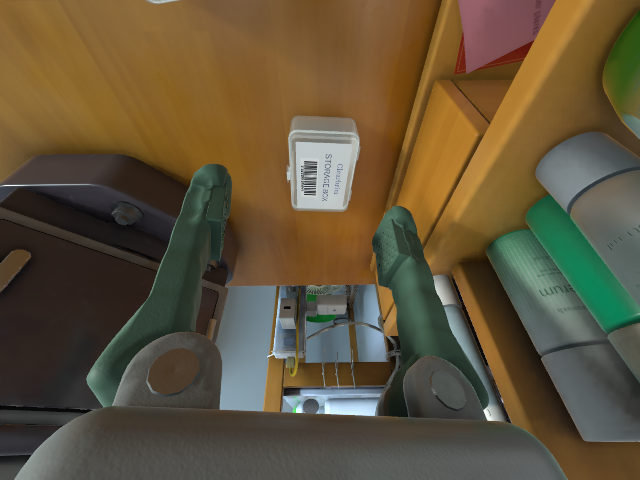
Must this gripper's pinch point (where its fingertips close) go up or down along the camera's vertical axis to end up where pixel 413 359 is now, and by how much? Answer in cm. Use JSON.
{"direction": "down", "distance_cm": 5.2}

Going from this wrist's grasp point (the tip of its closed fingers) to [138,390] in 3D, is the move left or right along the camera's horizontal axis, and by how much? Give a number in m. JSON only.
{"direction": "left", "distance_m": 0.028}

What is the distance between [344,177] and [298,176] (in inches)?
1.57

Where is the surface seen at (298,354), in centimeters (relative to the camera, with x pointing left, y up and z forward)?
(4.0, -21.1, 45.8)

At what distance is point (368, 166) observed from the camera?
24.7cm

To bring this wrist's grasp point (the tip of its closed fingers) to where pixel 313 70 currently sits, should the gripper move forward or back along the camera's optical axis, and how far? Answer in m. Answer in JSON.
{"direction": "forward", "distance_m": 0.047}

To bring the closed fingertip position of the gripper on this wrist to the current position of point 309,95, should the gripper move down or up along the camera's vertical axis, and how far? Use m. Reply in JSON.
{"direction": "up", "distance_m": 0.098}

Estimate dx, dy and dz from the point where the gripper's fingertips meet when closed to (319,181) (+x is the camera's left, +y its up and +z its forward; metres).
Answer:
(-0.005, 0.036, 0.085)

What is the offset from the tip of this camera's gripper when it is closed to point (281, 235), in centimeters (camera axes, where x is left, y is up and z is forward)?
(4.5, -1.0, 19.4)

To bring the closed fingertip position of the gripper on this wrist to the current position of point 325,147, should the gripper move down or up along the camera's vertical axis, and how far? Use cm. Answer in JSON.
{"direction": "up", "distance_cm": 5.6}

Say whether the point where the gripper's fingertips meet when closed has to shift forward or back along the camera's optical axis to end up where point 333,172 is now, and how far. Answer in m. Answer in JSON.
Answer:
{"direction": "forward", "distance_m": 0.077}

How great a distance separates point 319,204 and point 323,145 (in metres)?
0.062

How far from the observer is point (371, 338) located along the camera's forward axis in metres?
1.015

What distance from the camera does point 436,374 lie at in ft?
0.213

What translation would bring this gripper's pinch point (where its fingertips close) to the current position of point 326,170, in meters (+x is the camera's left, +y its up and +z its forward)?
(-0.011, 0.043, 0.076)

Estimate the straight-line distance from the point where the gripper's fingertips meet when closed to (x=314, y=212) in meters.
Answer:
0.162

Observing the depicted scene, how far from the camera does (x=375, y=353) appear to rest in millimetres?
943

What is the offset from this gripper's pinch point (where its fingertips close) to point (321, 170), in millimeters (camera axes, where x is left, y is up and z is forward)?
(-7, 43, 76)

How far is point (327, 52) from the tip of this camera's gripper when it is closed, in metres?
0.122
